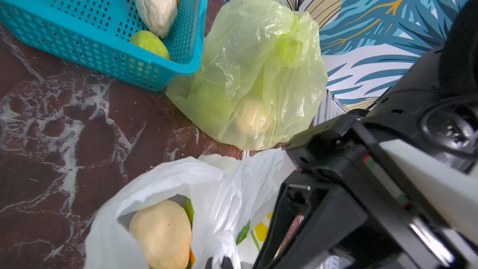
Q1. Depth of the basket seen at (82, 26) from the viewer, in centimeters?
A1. ~19.7 cm

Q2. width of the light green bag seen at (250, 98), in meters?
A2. ~0.213 m

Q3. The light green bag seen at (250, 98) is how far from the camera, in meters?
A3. ~0.323 m

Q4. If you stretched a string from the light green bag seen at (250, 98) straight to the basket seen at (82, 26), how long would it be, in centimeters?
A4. ~23.6 cm

